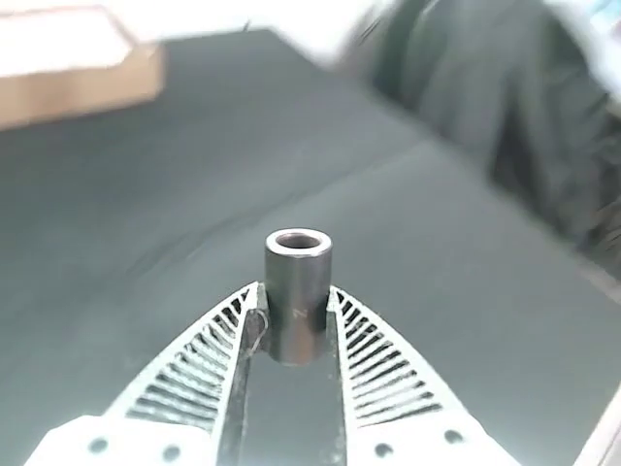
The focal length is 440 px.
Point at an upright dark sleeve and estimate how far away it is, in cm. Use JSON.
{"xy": [299, 268], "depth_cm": 12.2}
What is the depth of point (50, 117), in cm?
41.7
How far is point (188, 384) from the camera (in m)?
0.093
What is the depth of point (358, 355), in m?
0.102
